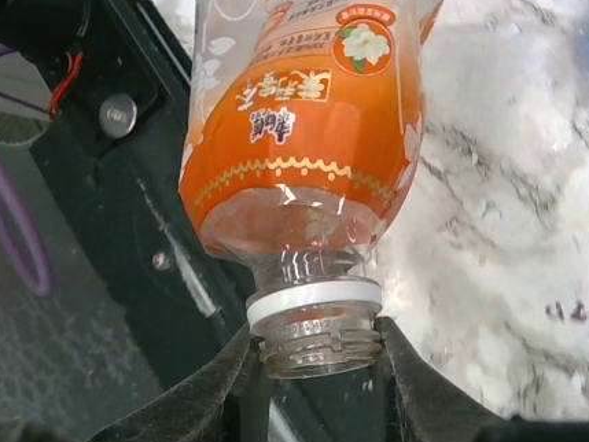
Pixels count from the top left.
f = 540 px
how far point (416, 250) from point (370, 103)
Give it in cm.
20.1
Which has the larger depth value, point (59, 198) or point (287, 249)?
point (59, 198)
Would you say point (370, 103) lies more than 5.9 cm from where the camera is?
Yes.
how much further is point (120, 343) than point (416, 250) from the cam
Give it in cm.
7.6
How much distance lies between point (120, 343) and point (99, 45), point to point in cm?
20.0
